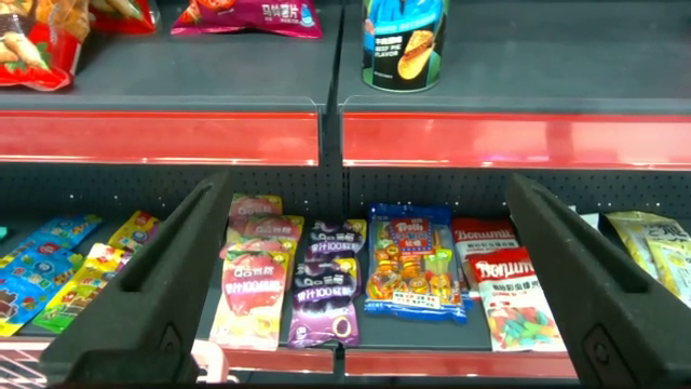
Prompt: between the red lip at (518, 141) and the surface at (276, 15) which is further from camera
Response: surface at (276, 15)

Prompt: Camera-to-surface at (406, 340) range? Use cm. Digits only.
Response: 54

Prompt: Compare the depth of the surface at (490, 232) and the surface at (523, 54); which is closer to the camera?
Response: surface at (523, 54)

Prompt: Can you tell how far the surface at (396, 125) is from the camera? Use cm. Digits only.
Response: 25

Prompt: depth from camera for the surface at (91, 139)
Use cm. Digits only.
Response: 27

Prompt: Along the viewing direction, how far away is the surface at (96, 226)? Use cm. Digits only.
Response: 72

